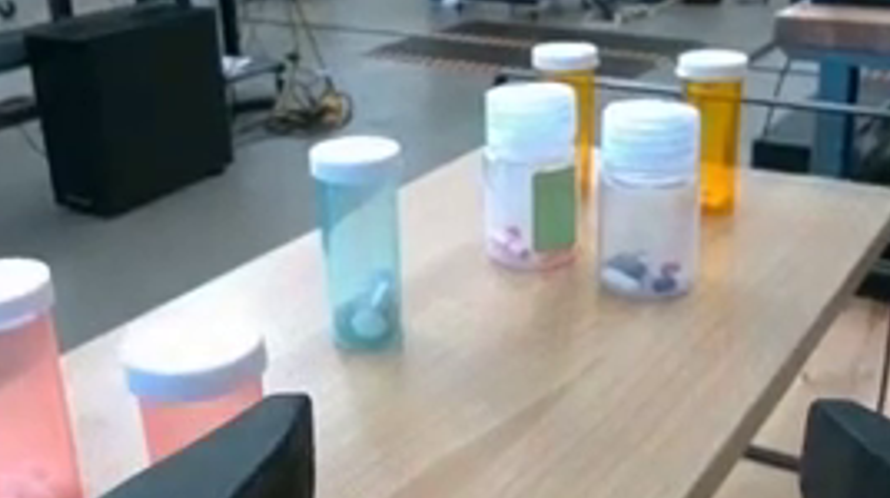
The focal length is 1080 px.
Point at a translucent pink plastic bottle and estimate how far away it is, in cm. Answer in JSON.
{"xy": [190, 356], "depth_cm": 21.0}
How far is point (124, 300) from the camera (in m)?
2.690
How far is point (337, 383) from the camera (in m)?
0.315
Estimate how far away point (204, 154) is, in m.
3.546
